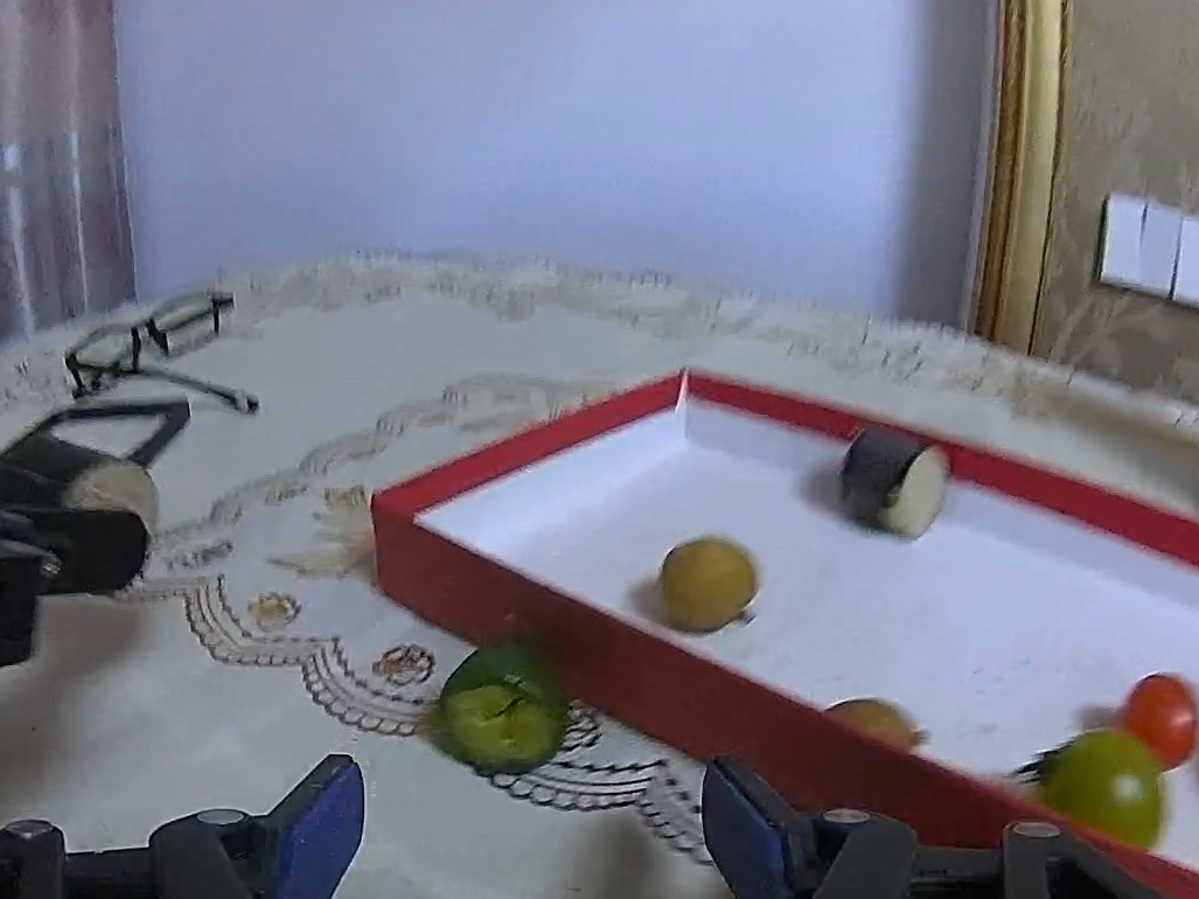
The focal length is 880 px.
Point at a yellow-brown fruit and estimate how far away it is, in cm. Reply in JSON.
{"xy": [706, 582], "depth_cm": 24.7}
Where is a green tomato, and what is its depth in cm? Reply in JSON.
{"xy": [1107, 787], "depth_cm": 15.5}
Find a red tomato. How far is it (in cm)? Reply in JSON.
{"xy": [1161, 717], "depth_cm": 18.9}
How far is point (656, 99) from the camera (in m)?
0.906
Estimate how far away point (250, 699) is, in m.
0.233
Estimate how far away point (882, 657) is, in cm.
24.9
